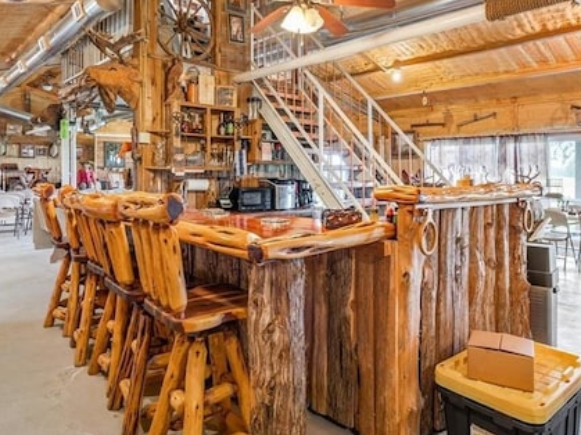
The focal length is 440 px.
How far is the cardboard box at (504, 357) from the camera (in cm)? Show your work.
Endpoints: (466, 361), (534, 361)
Physical span ≈ 31.5 cm
Span in the image = 534 - 466 = 68 px
Depth = focal length × physical span / span in the image = 440 × 31.5 / 68 = 203.8 cm
